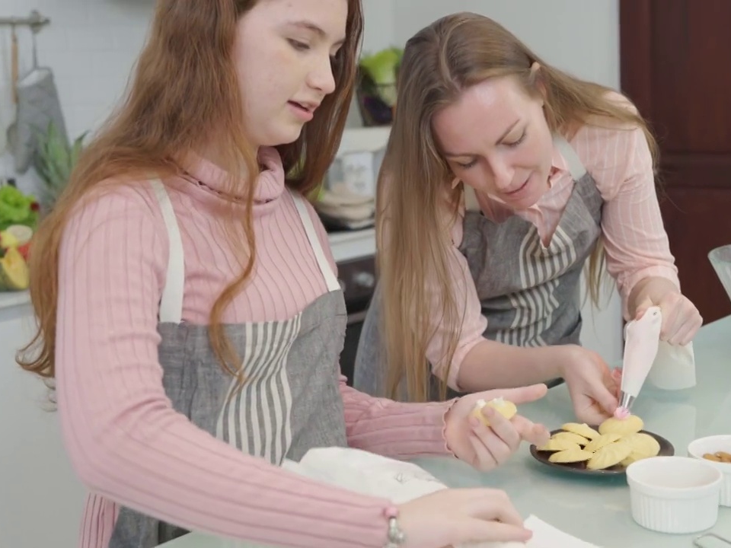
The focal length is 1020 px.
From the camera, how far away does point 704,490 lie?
102 cm

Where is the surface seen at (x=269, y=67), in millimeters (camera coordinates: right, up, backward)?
(-107, 230, -1143)

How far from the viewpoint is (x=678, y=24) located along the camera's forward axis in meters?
3.70

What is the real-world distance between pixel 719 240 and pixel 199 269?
117 inches

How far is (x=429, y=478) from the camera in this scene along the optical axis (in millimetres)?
1057

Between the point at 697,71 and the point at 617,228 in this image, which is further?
the point at 697,71

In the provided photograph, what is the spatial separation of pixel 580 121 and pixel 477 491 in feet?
3.31

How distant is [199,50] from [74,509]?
1788mm

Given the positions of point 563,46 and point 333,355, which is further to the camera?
point 563,46

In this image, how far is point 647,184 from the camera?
71.6 inches

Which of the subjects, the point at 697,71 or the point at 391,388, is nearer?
the point at 391,388

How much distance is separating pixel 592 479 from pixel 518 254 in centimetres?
67

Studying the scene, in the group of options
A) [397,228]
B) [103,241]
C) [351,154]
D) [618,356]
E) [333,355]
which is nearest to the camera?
[103,241]

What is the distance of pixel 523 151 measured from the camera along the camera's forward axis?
157 centimetres

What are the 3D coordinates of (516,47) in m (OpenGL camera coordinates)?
(0.24, 0.37, -1.64)

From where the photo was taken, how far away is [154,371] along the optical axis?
951 mm

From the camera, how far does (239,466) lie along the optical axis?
886 millimetres

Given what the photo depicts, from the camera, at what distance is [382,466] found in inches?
41.6

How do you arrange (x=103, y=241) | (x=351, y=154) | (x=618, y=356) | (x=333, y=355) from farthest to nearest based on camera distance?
(x=618, y=356)
(x=351, y=154)
(x=333, y=355)
(x=103, y=241)

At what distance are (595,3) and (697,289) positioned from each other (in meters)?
1.13

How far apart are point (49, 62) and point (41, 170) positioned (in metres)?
0.34

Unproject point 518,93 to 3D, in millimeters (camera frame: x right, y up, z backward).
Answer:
(239, 282, -1588)

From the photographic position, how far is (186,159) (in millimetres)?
1187
